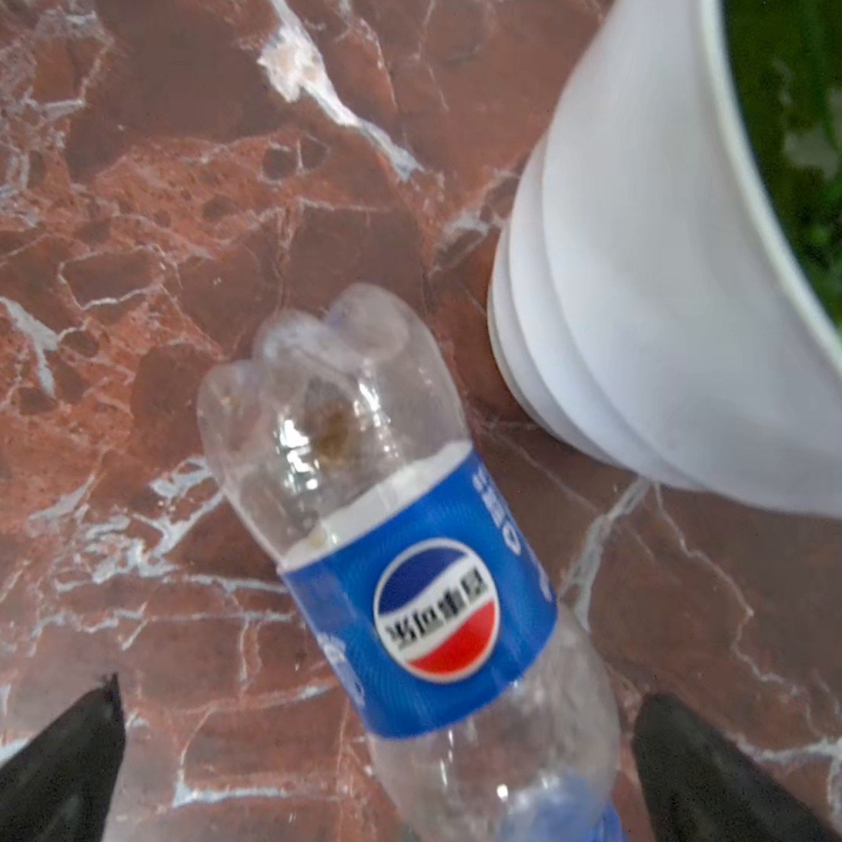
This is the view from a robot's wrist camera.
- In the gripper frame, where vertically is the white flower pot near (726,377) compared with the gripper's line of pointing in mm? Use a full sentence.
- To line the gripper up with the white flower pot near (726,377) in its own frame, it must move 58 millimetres up.
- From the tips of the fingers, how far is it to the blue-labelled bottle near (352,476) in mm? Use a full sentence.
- From the fingertips, the distance to the blue-labelled bottle near (352,476) comes to 41 millimetres.
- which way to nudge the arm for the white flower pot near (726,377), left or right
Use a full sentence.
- For alignment with the white flower pot near (726,377), the direction of travel is right.
